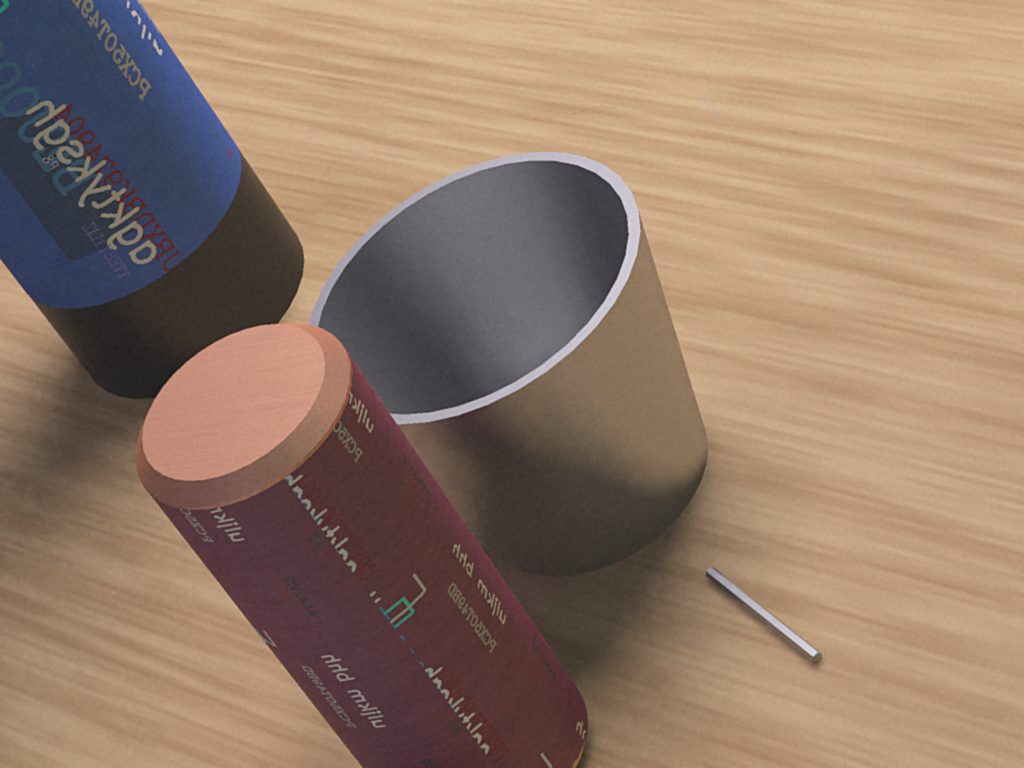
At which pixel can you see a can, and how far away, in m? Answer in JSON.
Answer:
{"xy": [353, 558], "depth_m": 0.670}

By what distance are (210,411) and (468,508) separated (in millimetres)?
114

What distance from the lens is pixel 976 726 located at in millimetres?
695

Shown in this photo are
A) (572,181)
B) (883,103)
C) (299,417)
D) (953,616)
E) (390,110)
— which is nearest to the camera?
(299,417)

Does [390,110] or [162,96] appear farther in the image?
[390,110]

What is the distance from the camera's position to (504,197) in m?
0.793

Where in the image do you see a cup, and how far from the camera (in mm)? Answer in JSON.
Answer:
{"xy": [497, 317], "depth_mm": 811}

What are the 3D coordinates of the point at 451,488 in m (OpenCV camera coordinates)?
(-0.015, 0.026, 0.759)

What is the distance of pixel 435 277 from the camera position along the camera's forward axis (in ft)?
2.629

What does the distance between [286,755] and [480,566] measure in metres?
0.110

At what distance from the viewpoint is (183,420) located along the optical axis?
0.673 meters

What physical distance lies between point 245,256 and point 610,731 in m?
0.223

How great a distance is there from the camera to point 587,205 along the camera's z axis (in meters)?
0.781

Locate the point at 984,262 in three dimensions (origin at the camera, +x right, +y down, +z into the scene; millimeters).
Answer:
(122, -31, 798)

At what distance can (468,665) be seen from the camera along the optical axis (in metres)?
0.700

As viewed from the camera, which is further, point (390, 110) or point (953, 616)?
point (390, 110)

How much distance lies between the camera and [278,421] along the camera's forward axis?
65.8cm

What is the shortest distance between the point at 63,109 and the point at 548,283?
14.7 cm

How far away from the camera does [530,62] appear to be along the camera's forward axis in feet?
3.113
